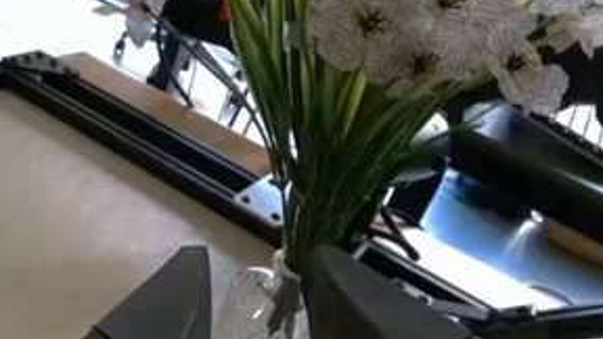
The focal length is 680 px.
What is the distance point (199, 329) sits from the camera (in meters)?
0.083

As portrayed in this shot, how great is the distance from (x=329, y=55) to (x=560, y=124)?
0.759 m

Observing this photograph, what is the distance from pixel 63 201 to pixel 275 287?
9.40 inches

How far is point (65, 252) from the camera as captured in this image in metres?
0.483

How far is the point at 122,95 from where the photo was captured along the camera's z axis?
2.414 feet

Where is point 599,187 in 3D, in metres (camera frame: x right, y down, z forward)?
(0.348, 0.021, 0.876)

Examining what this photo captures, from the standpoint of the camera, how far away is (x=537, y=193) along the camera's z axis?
34.89 inches

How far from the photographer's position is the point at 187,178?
0.623m

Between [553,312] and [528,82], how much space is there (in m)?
0.343

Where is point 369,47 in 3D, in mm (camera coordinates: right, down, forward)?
(22, -42, 240)

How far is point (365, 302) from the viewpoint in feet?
0.280

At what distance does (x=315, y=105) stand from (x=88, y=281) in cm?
25.4

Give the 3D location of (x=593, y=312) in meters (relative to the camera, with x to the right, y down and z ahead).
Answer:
(0.204, 0.102, 0.522)

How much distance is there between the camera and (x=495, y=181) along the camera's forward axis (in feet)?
2.939

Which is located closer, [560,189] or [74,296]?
[74,296]

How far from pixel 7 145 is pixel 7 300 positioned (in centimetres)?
20.5

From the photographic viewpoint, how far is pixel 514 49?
0.788ft

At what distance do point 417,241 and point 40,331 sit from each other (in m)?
0.400

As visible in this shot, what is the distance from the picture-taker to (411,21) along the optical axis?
0.235m
